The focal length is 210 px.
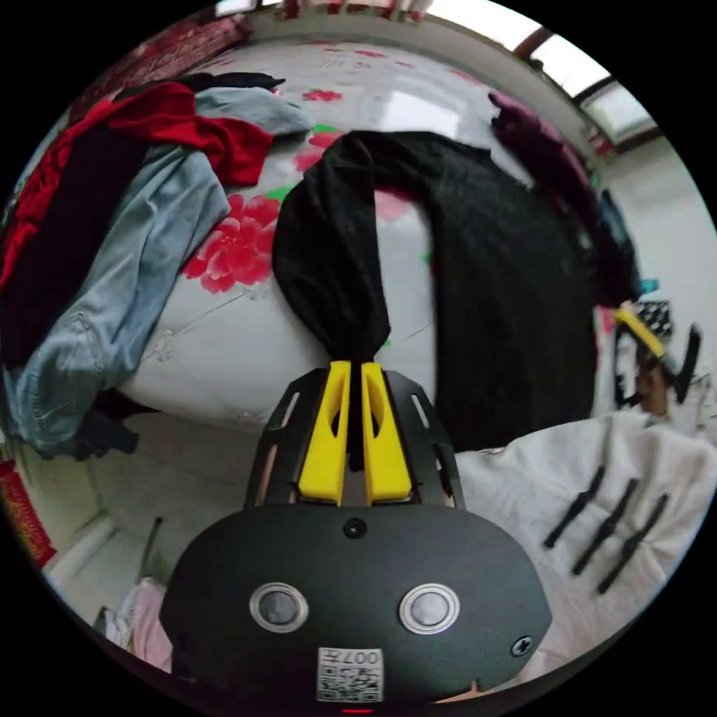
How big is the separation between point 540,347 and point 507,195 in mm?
297

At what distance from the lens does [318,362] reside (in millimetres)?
208

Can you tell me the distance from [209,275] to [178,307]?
49mm

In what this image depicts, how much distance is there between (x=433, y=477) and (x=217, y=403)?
21.9 centimetres

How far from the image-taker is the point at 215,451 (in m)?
0.919

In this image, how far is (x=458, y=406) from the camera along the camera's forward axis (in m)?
0.235

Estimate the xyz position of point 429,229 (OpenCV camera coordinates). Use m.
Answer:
(0.092, -0.169, 0.241)

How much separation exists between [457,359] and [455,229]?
0.574 feet

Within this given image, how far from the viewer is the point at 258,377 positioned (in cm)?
19.8

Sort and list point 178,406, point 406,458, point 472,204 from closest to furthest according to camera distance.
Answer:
point 406,458
point 178,406
point 472,204

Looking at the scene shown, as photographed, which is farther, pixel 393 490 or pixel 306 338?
pixel 306 338

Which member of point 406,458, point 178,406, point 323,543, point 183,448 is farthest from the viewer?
point 183,448

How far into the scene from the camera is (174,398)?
0.595ft

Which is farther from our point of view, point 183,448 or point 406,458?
point 183,448

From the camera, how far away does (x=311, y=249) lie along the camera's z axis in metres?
0.214

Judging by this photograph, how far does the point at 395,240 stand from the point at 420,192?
0.342 ft

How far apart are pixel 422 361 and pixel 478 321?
0.097m

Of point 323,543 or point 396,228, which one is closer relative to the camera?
point 323,543

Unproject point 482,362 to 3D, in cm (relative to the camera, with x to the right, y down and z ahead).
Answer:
(15.8, 0.5, 24.4)

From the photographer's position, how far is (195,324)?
0.184 metres

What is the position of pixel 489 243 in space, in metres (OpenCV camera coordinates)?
(0.192, -0.170, 0.252)

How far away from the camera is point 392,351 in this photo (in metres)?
0.221

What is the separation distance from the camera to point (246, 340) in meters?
0.196
